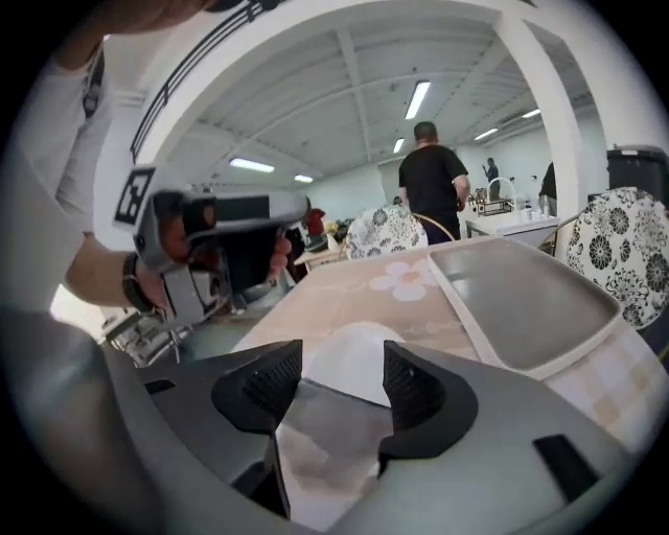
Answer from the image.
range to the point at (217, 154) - 2.00 metres.
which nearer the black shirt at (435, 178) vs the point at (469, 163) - The black shirt at (435, 178).
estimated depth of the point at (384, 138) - 3.49 metres.
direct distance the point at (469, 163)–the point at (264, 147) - 6.54 metres.
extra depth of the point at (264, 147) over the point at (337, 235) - 0.52 metres.
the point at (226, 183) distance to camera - 3.26 metres.
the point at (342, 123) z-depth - 2.49 metres.
